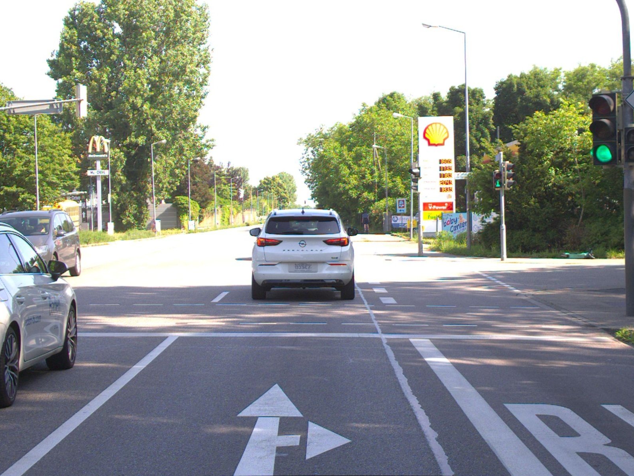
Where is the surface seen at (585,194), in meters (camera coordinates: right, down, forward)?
(9.93, -1.58, 50.18)

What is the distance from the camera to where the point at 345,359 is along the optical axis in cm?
1420

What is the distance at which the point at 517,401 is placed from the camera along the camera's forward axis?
1129 cm

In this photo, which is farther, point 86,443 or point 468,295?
point 468,295

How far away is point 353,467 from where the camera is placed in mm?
8223

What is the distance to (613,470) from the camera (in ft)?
26.8

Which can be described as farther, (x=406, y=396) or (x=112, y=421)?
(x=406, y=396)

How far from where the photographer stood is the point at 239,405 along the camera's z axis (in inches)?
422

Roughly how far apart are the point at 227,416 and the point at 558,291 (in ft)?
56.5

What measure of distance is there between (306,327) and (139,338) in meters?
2.74

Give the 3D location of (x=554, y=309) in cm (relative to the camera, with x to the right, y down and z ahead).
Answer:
(391, 116, 2227)

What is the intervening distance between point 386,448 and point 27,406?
3254mm

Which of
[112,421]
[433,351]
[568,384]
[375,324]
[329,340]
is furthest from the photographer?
[375,324]

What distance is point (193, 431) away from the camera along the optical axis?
31.1 ft

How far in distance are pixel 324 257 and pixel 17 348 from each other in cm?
1286

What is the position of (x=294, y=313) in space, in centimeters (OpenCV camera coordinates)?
(-34, 114, 2051)

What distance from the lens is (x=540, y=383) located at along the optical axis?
1261 cm

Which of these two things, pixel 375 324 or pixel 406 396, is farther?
pixel 375 324

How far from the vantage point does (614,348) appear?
16.1m

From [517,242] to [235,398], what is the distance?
39103 millimetres

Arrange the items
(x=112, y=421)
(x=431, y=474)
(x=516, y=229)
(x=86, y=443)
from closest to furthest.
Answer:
(x=431, y=474)
(x=86, y=443)
(x=112, y=421)
(x=516, y=229)

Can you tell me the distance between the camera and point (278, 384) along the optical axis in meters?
12.2

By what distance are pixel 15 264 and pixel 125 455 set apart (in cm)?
199
